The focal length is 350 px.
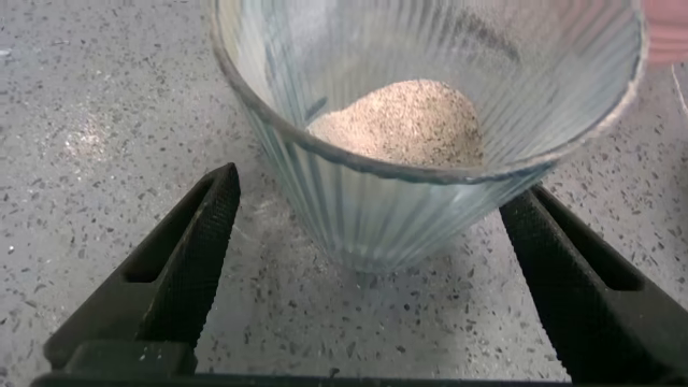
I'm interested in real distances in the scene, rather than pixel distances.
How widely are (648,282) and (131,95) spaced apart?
23.0cm

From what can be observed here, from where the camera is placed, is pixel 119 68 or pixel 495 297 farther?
pixel 119 68

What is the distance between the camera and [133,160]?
17.6 centimetres

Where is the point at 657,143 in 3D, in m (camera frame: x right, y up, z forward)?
(0.168, 0.026, 0.180)

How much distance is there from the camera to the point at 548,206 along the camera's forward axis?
0.099m

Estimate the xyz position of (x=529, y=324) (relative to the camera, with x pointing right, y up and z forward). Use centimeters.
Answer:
(8.1, -5.5, 14.4)

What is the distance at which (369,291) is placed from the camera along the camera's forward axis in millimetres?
150

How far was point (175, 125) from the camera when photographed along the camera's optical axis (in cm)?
18.5

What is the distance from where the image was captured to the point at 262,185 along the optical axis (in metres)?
0.171

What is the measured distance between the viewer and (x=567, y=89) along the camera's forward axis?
0.278 feet

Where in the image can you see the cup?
(430, 140)

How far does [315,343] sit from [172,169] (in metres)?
0.109

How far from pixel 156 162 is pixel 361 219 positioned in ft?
0.465

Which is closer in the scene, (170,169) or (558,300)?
(558,300)

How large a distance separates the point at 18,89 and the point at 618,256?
281 mm

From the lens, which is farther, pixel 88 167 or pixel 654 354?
pixel 88 167

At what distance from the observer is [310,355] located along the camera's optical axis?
0.140 meters

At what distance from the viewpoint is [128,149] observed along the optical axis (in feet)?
0.586
